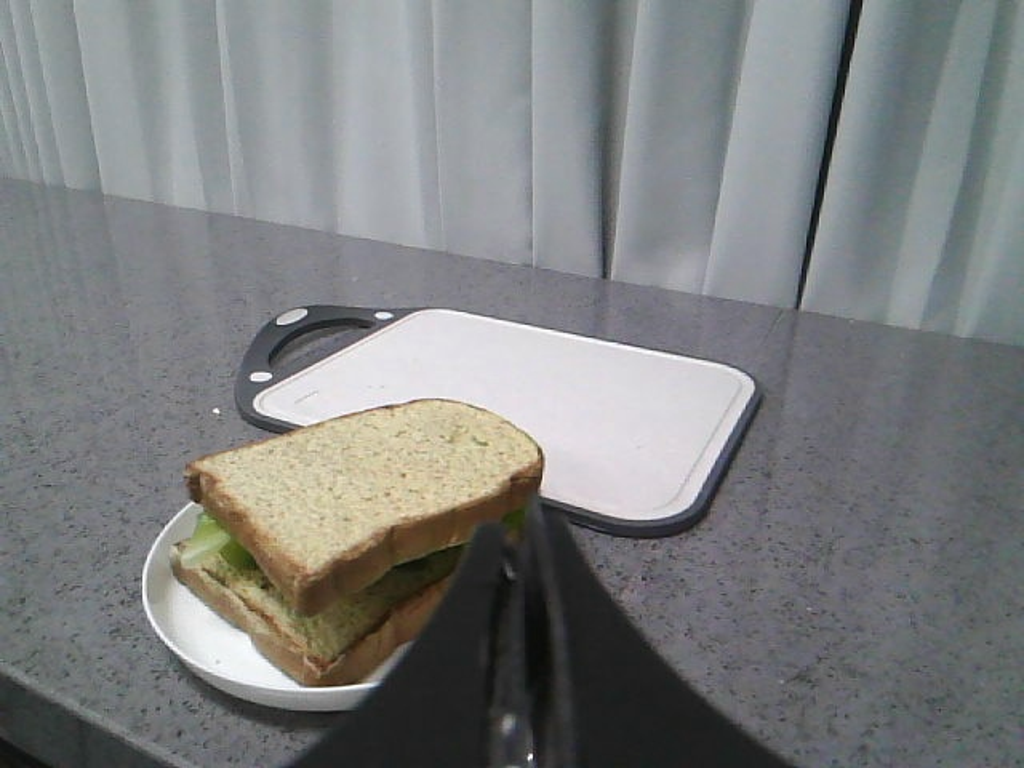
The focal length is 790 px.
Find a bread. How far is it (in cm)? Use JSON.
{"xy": [346, 496], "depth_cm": 33.1}
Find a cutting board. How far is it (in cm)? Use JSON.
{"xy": [637, 428], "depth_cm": 51.2}
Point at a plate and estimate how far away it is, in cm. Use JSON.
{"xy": [218, 652], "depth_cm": 33.1}
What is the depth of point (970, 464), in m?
0.496
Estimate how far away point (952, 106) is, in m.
0.648
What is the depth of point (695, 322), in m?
0.718
